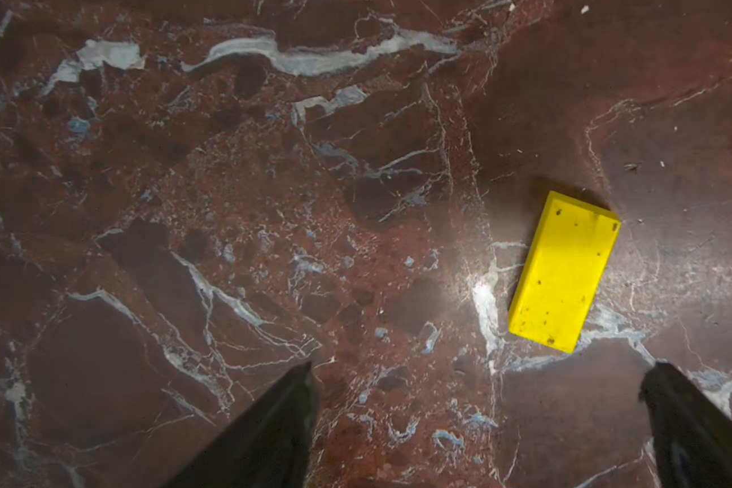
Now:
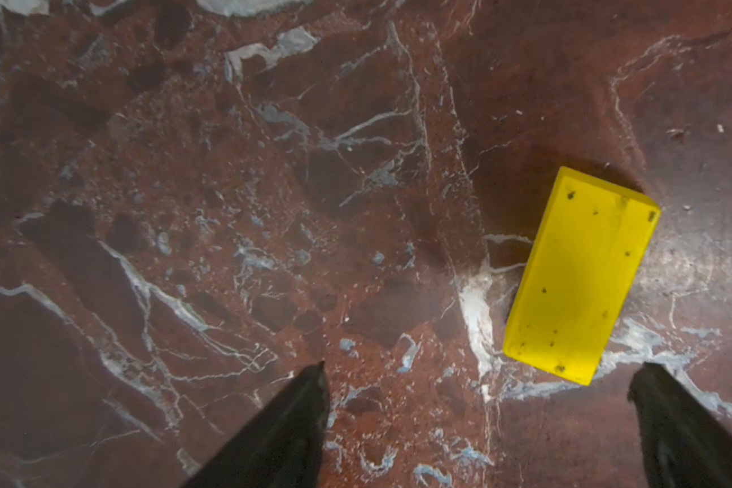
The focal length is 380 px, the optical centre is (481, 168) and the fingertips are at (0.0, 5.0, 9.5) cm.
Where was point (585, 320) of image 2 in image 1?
[569, 304]
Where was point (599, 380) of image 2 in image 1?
[579, 353]
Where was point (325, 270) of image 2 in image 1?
[366, 272]
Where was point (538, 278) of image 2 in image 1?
[534, 274]
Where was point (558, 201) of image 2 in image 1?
[549, 216]
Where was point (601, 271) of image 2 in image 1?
[579, 268]
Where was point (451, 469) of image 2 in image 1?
[463, 432]
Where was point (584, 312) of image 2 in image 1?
[568, 298]
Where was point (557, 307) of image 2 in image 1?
[548, 295]
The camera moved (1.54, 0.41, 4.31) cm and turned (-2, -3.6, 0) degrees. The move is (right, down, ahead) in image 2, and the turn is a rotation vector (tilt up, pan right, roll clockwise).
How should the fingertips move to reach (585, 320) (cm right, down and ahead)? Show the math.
Same point in image 1: (569, 304)
Lens distortion: small, but non-square pixels can throw off triangulation
Depth ≈ 11.9 cm
Right of the camera ≈ 3.3 cm
Down from the camera ≈ 4.5 cm
Offset = (right, down, depth) - fingertips = (3.3, 4.5, 11.9) - (0.0, 5.0, 9.5) = (3.3, -0.5, 2.4) cm
Between the fingers? no
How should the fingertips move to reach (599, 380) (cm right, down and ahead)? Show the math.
Same point in image 1: (579, 353)
Lens distortion: small
Without the rotation = (579, 353) rotated by (2, 3.6, 0) degrees = (603, 340)
Shift in y = 340 - 380 = -40 px
Pixels from centre = 340 - 168 = 172 px
Depth = (focal length · move down - pixels from centre · move ahead) / shift = (380 · 0.41 - 172 · 4.31) / (-40) = (155.8 - 741.32) / (-40) = -585.52 / (-40) = 14.6 cm
Right of the camera ≈ 4.6 cm
Down from the camera ≈ 7.6 cm
Offset = (right, down, depth) - fingertips = (4.6, 7.6, 14.6) - (0.0, 5.0, 9.5) = (4.6, 2.6, 5.1) cm
Between the fingers? no
